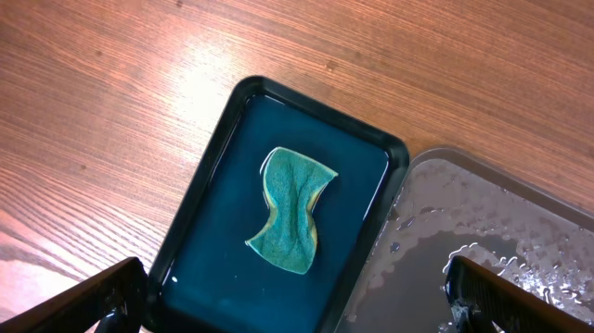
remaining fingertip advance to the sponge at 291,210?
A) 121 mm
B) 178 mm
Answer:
B
